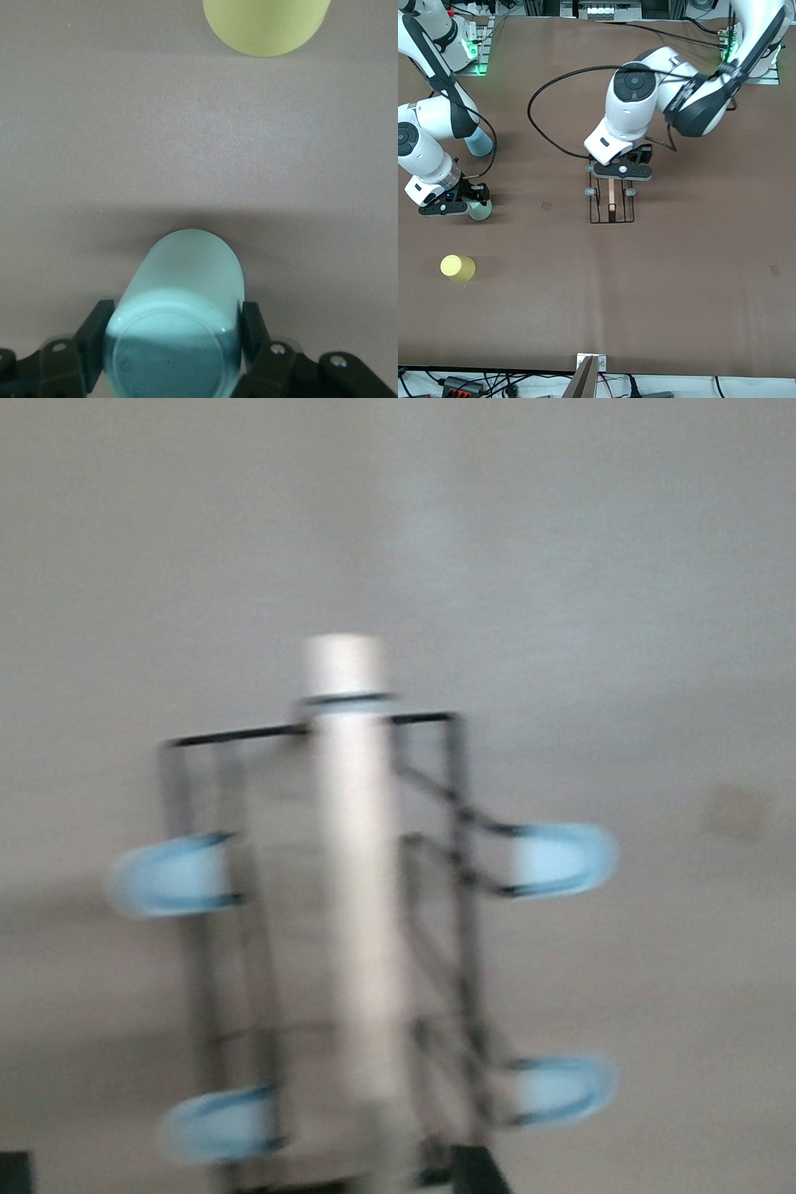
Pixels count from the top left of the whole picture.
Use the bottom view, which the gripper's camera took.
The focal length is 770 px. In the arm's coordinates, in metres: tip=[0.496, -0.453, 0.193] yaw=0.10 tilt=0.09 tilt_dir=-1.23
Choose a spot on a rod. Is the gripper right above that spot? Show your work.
Rod: pixel (348, 911)
Where the gripper would land: (263, 938)
Error right in the image ≈ 0.027 m
Error up in the image ≈ 0.043 m
Image right, in the arm's axes = (cos(yaw), sin(yaw)) = (cos(0.10), sin(0.10)) = (0.995, 0.100)
Image up, in the arm's axes = (-sin(yaw), cos(yaw)) = (-0.100, 0.995)
Move = error right * image right + error up * image up = 0.027 * (0.995, 0.100) + 0.043 * (-0.100, 0.995) = (0.023, 0.045) m
New position = tip + move = (0.496, -0.453) + (0.023, 0.045) = (0.519, -0.408) m
Length of the move = sqrt(0.023^2 + 0.045^2) = 0.051 m
Lined up (within 0.02 m)? 0.051 >= 0.02, so no
